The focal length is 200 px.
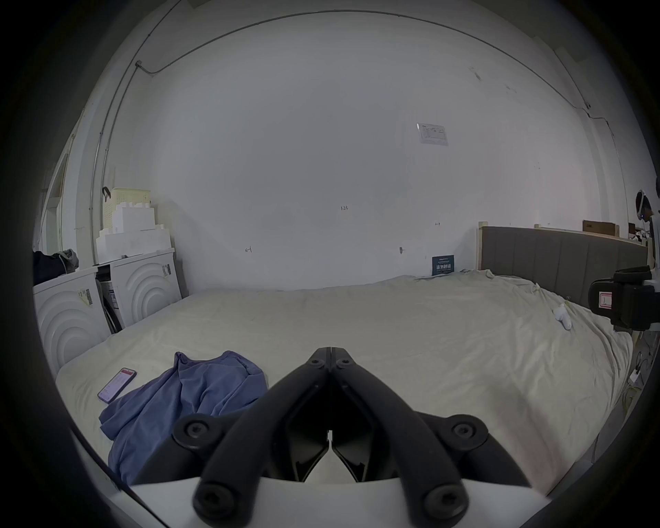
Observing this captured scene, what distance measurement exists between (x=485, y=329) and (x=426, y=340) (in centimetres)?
21.4

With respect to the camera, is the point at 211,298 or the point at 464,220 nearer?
the point at 211,298

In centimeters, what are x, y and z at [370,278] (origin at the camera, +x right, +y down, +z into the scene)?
(24.8, 8.5, 119.9)

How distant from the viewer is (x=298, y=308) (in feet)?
2.741

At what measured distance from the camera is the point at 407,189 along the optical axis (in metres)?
1.098

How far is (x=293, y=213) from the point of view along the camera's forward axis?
1.149 meters

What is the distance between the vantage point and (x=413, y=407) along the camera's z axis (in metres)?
0.286

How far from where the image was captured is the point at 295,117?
1025 mm

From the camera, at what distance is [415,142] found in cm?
103.2

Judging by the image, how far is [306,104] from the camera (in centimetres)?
100.2

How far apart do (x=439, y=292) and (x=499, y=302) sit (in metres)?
0.294

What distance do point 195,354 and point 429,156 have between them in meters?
1.571

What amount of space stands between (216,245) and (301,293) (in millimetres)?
716

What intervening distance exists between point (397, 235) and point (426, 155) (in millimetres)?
580

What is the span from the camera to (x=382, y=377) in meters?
0.383

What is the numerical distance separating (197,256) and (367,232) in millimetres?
1209

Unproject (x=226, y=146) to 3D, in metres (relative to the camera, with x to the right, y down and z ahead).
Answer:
(-0.727, -0.826, 1.069)

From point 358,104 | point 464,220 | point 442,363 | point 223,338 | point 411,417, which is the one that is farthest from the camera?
point 464,220

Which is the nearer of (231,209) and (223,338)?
(223,338)

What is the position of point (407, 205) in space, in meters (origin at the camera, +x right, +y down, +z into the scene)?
(0.474, -0.371, 1.115)

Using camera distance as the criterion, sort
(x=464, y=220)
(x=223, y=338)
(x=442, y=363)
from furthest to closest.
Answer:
(x=464, y=220) > (x=223, y=338) > (x=442, y=363)

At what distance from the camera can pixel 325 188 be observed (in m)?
1.116

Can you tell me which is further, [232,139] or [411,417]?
[232,139]
